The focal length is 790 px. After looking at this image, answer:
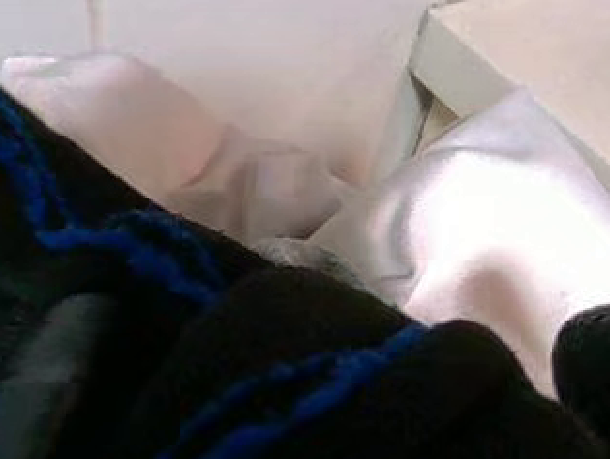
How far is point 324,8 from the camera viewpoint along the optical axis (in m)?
0.343

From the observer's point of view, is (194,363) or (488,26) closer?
(194,363)

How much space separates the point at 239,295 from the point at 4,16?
0.708ft

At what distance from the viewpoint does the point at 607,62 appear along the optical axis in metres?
0.406

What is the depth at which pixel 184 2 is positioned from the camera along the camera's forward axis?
29.3 centimetres

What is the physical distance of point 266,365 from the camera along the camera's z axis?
0.222 feet

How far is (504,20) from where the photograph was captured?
1.330 feet

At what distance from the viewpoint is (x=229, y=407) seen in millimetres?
65

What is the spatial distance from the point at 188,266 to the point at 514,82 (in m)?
0.321

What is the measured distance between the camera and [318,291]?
77mm

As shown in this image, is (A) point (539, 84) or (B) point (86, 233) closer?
(B) point (86, 233)

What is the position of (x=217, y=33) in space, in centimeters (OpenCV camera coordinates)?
(-3.4, -7.6, 31.2)

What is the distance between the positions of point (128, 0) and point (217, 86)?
0.197ft

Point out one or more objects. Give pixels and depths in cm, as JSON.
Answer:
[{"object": "black-and-blue garment", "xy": [171, 388], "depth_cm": 6.9}]

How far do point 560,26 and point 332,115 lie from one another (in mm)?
134

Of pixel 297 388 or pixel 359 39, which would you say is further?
pixel 359 39

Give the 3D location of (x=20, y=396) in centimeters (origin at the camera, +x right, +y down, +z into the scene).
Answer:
(-2.6, 1.5, 7.1)

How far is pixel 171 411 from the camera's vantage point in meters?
0.067
